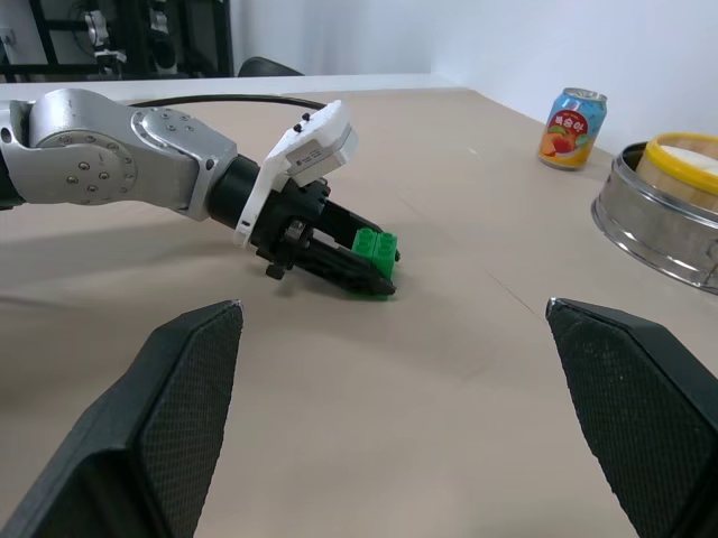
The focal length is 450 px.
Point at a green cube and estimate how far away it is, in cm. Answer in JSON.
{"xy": [377, 247], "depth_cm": 30.6}
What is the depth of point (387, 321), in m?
0.298
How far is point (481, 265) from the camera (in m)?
0.364
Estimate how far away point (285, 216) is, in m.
0.280
